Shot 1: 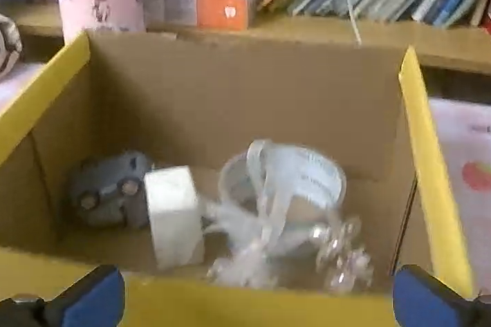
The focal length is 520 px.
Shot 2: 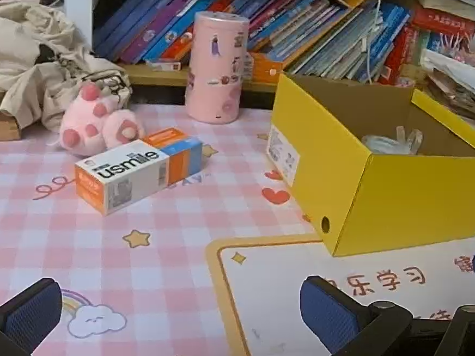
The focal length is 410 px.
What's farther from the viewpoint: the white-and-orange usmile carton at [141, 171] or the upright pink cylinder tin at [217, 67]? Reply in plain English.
Between the white-and-orange usmile carton at [141, 171] and the upright pink cylinder tin at [217, 67], the greater distance from the camera belongs to the upright pink cylinder tin.
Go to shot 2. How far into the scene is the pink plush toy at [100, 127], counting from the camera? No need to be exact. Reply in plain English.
Relative to the camera, the pink plush toy at [100, 127] sits at a depth of 469 millimetres.
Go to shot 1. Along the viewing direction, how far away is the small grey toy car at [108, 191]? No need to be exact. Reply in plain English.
The picture puts the small grey toy car at [108, 191] at a depth of 329 millimetres.
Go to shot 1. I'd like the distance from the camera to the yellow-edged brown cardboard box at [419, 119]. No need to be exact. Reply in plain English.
The z-distance from the camera to the yellow-edged brown cardboard box at [419, 119] is 275 millimetres.
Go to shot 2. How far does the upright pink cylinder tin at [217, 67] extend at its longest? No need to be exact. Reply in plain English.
The estimate for the length of the upright pink cylinder tin at [217, 67] is 168 millimetres.
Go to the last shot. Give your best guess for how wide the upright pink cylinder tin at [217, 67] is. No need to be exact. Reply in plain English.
The upright pink cylinder tin at [217, 67] is approximately 80 millimetres in width.
